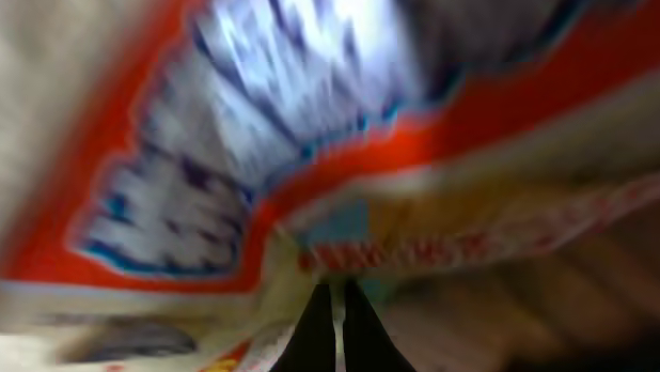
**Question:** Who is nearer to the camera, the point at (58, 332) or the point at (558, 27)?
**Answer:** the point at (558, 27)

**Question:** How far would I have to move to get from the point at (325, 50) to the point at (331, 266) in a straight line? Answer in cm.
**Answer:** 5.9cm

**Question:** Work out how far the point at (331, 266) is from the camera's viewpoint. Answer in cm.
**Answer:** 10.1cm

